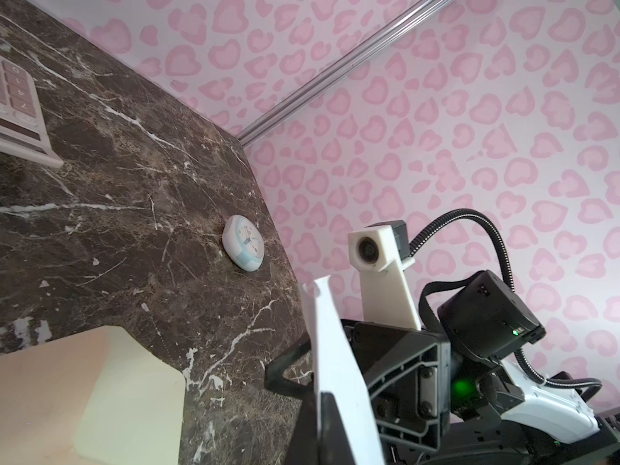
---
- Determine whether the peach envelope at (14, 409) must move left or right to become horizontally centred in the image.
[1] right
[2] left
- [1]
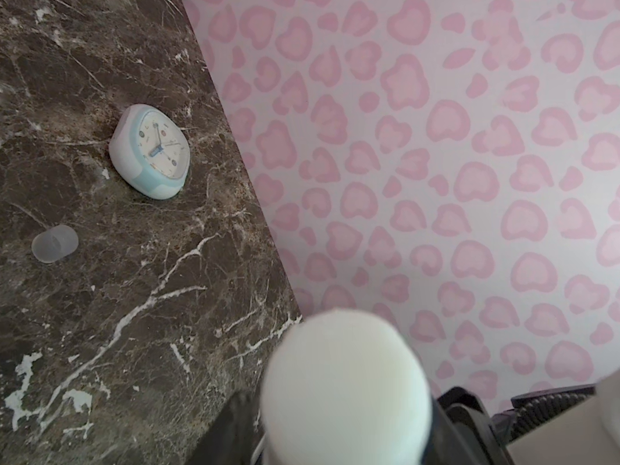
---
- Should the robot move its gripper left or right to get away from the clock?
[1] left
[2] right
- [2]
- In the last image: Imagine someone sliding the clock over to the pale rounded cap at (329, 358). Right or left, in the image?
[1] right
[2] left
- [1]
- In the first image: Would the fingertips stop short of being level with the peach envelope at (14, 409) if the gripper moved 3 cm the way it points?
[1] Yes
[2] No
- [1]
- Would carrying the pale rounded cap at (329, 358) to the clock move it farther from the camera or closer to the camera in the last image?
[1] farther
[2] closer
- [1]
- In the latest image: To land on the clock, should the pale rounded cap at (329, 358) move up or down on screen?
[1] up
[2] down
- [1]
